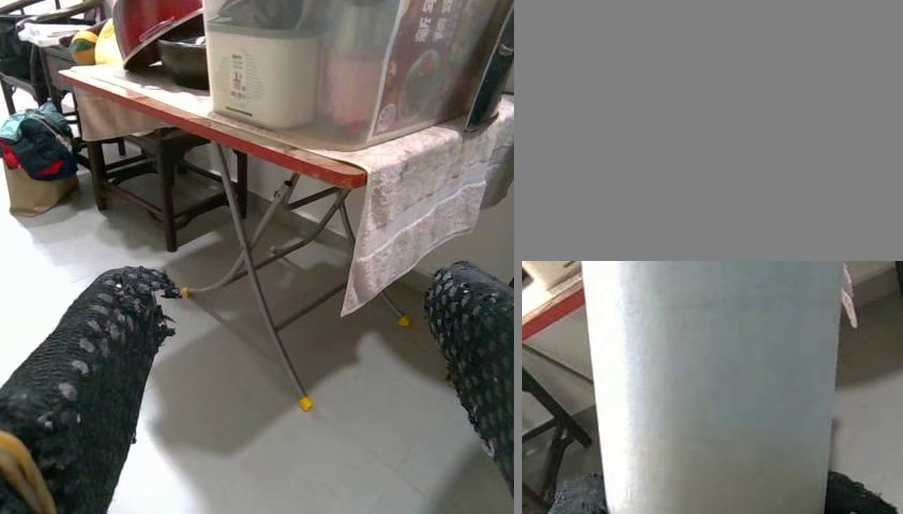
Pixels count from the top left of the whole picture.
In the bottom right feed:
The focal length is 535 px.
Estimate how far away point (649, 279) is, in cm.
6.1
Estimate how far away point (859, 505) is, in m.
0.074
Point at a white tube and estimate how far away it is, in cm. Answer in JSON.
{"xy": [712, 449], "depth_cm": 6.4}
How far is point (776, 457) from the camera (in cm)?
6.5
